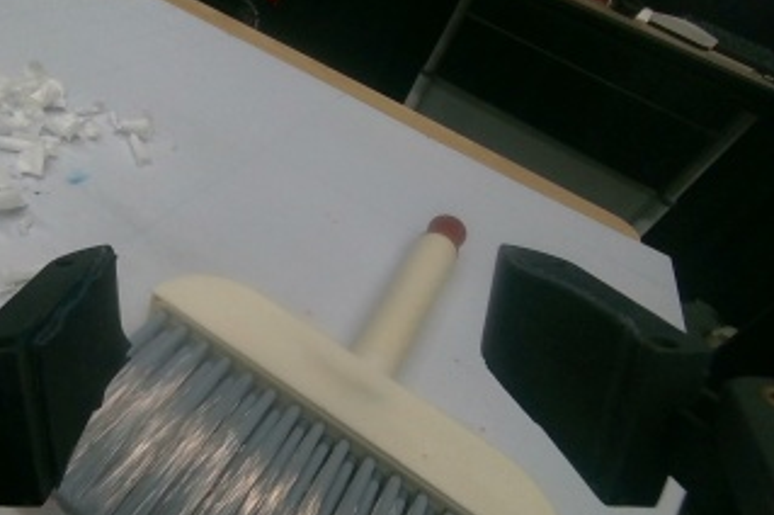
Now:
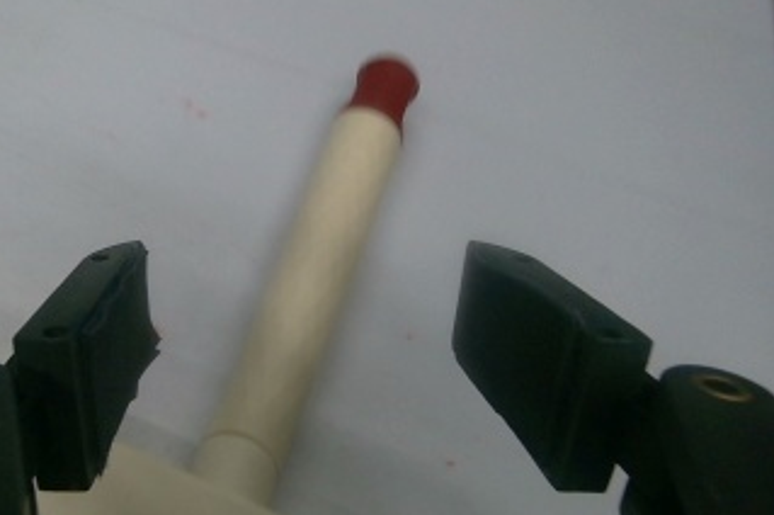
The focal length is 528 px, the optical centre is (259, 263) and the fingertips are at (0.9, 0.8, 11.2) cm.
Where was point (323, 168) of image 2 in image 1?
[413, 257]
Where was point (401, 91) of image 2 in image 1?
[458, 233]
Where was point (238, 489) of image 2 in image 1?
[377, 373]
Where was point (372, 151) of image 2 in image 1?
[443, 254]
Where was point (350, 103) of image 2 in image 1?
[428, 231]
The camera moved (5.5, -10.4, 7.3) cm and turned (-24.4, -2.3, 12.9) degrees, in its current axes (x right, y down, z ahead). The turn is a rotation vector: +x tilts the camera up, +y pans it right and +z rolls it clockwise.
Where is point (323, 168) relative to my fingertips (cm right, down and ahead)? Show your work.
In image 1: (413, 257)
Lens distortion: small
Corrected for the turn = (413, 257) rotated by (24.4, 2.3, -12.9) degrees = (423, -28)
Shift in y = -28 − 168 = -196 px
Pixels from centre = -28 − 263 = -291 px
Depth = (focal length × move down − pixels from centre × move ahead) ÷ shift = (528 × (-10.4) − (-291) × 7.3) ÷ (-196) = (-5491.2 − (-2124.3)) ÷ (-196) = -3366.9 ÷ (-196) = 17.2 cm
Right of the camera = (x − centre x) × depth ÷ focal length = (323 − 259) × 17.2 ÷ 528 = 2.1 cm
Down from the camera = (y − centre y) × depth ÷ focal length = (168 − 263) × 17.2 ÷ 528 = -3.1 cm
From the fingertips = (right, down, depth) − fingertips = (2.1, -3.1, 17.2) − (0.9, 0.8, 11.2) = (1.2, -3.9, 6.0) cm
Between the fingers? no
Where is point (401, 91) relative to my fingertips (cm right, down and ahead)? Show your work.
In image 1: (458, 233)
Lens distortion: small
Corrected for the turn = (458, 233) rotated by (24.4, 2.3, -12.9) degrees = (473, -72)
Shift in y = -72 − 91 = -163 px
Pixels from centre = -72 − 263 = -335 px
Depth = (focal length × move down − pixels from centre × move ahead) ÷ shift = (528 × (-10.4) − (-335) × 7.3) ÷ (-163) = (-5491.2 − (-2445.5)) ÷ (-163) = -3045.7 ÷ (-163) = 18.7 cm
Right of the camera = (x − centre x) × depth ÷ focal length = (401 − 259) × 18.7 ÷ 528 = 5.0 cm
Down from the camera = (y − centre y) × depth ÷ focal length = (91 − 263) × 18.7 ÷ 528 = -6.1 cm
From the fingertips = (right, down, depth) − fingertips = (5.0, -6.1, 18.7) − (0.9, 0.8, 11.2) = (4.1, -6.9, 7.5) cm
Between the fingers? no
